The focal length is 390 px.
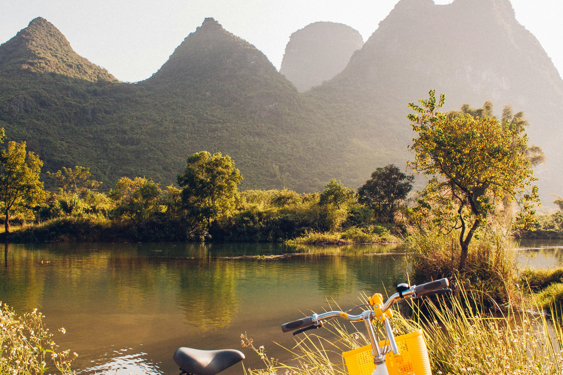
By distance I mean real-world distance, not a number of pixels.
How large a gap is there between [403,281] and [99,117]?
250ft

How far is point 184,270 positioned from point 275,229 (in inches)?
718

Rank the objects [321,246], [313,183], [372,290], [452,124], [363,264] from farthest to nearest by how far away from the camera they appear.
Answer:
[313,183] > [321,246] > [363,264] > [372,290] > [452,124]

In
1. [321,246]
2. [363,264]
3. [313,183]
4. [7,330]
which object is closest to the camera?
[7,330]

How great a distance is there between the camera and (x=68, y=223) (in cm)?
3285

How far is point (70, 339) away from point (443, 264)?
8.07m

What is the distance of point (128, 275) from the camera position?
14736 millimetres

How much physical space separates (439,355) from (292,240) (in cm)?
2814

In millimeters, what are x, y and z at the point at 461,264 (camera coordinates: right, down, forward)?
(4002, 1740, 8578)

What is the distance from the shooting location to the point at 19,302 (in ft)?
31.0

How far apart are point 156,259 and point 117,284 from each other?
7698 mm

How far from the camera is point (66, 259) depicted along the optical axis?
19145 mm

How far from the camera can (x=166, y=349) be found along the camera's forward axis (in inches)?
261

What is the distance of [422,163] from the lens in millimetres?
9282

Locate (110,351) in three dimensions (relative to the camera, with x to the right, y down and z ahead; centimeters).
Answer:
(-292, 282, 645)

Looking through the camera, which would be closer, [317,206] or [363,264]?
[363,264]

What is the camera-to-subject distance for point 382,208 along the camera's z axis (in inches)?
1533

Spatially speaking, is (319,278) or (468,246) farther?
(319,278)

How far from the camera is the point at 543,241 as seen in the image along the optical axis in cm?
3218

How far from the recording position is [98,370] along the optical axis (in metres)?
5.61

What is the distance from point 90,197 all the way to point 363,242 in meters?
29.6

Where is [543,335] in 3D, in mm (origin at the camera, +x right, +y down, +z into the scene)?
(2002, 1136, 2911)

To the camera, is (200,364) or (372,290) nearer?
(200,364)
